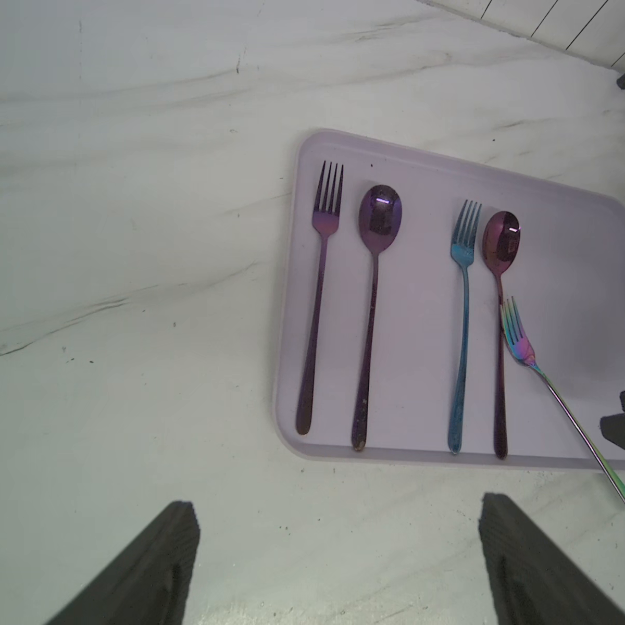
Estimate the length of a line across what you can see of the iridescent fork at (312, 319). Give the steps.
Real size ≈ 22.1 cm
Edges: (298, 433), (332, 164)
Size in the image = sqrt((332 - 298)^2 + (433 - 164)^2) = 271 px
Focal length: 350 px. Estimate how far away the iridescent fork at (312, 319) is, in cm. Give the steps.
Depth = focal length * real size / size in the image = 350 * 22.1 / 271 = 28.5 cm
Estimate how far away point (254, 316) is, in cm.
27.5
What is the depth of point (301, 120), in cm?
32.9
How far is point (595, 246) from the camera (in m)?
0.378
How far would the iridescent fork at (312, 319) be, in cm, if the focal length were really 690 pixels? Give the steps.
Depth = focal length * real size / size in the image = 690 * 22.1 / 271 = 56.3 cm
